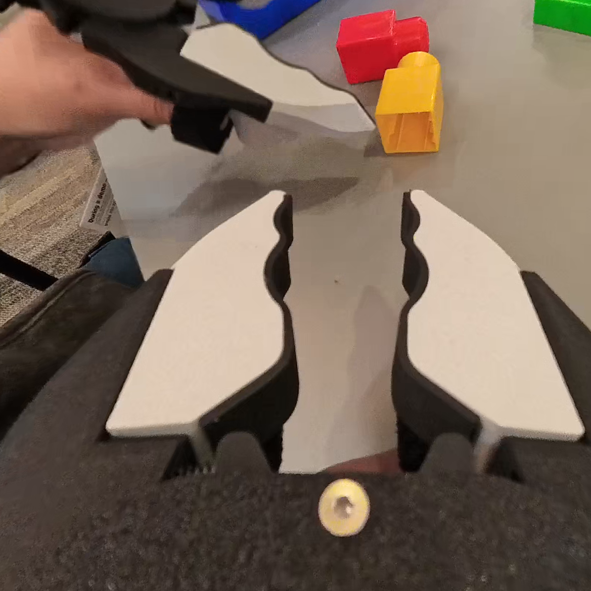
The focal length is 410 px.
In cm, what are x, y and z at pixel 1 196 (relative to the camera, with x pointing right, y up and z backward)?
(-118.8, 44.2, -182.5)

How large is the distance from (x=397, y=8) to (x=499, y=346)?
0.322 m

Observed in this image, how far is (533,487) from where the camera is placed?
0.185 ft

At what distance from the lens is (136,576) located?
5.2 cm

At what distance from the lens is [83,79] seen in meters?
0.191

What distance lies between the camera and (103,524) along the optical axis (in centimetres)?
5.7

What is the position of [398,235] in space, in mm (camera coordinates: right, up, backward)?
(56, 33, -204)

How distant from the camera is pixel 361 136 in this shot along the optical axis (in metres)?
0.241

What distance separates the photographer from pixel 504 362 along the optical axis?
7.0 centimetres

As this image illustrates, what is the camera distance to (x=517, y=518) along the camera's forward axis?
0.166 ft

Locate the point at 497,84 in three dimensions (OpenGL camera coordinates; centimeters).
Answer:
(12.5, 13.0, -21.6)

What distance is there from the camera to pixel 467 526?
5.1 cm

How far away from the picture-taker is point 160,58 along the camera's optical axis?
0.152m
